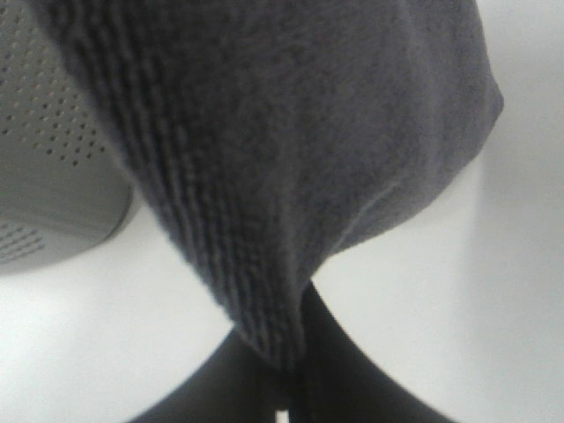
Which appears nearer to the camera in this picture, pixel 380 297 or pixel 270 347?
pixel 270 347

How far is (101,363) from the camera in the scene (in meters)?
0.28

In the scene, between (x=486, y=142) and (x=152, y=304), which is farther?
(x=152, y=304)

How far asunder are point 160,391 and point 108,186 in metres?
0.14

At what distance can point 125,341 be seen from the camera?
277mm

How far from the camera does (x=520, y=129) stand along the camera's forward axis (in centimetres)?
21.2

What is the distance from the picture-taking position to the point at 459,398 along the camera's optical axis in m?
0.19

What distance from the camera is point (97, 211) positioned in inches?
11.63

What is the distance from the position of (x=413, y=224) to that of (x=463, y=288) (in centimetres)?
3.7

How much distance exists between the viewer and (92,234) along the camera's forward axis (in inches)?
11.72

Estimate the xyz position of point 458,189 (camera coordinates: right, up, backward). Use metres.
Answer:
(0.086, 0.004, -0.217)

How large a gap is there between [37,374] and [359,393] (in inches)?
12.04

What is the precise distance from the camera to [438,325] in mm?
205

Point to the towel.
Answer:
(291,150)

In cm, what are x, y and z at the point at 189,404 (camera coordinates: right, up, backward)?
(-1.3, -3.0, -6.4)

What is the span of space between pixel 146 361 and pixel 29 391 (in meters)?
0.10

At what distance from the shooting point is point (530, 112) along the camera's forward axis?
212 mm

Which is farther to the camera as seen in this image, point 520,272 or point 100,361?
point 100,361
